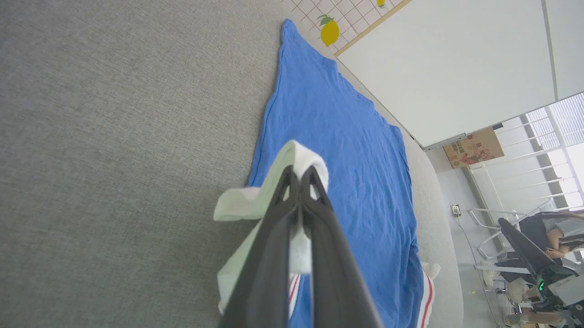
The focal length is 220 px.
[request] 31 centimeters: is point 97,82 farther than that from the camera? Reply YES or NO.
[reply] NO.
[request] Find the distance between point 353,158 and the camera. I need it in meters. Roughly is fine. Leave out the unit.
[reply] 0.32
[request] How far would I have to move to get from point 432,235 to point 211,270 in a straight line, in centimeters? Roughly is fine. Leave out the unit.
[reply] 49
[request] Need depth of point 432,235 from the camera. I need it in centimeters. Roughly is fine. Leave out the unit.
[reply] 48
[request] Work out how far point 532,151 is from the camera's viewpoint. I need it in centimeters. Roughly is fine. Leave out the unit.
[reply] 256
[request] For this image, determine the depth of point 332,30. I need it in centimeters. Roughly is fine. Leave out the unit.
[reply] 88
